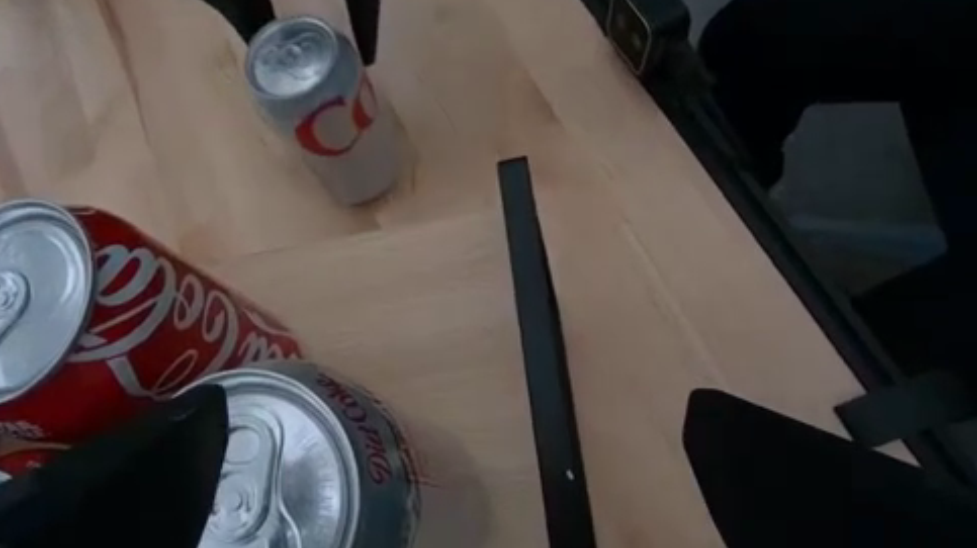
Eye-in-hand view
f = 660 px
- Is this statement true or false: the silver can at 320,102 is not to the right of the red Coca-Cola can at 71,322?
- False
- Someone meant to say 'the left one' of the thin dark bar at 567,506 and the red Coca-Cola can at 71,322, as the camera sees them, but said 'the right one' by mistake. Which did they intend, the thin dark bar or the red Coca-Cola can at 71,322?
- The red Coca-Cola can
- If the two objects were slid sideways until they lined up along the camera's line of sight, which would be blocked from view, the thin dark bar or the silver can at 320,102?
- The silver can
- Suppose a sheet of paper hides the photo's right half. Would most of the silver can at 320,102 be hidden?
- No
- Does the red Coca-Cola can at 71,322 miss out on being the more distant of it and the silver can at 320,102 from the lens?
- Yes
